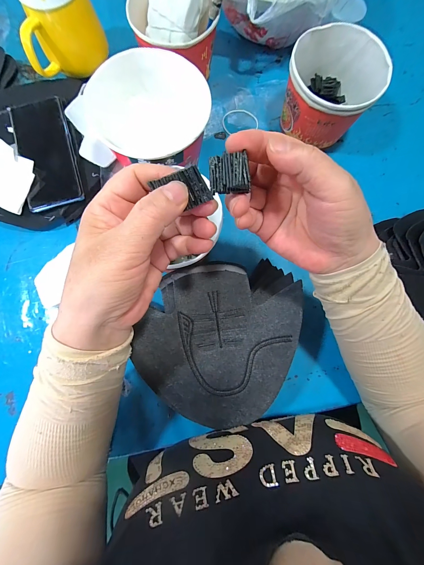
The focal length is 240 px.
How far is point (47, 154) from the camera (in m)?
0.320
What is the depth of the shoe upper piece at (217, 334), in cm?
26.3
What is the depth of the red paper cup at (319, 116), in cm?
33.4
